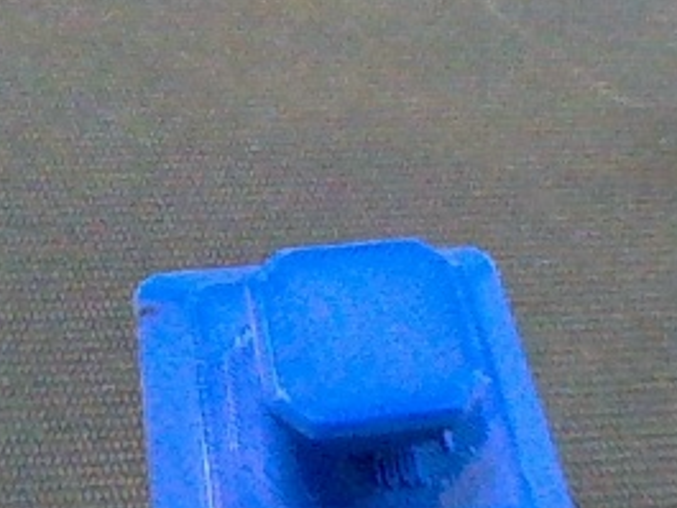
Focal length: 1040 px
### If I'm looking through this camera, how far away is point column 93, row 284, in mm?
Looks like 210 mm.

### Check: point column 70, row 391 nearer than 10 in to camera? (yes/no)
Yes.

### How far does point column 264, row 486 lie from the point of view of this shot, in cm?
Somewhere near 10.2 cm.

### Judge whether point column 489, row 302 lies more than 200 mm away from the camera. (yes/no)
No.

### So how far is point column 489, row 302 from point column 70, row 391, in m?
About 0.099 m, straight-line.

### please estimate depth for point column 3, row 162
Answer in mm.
230 mm or so.

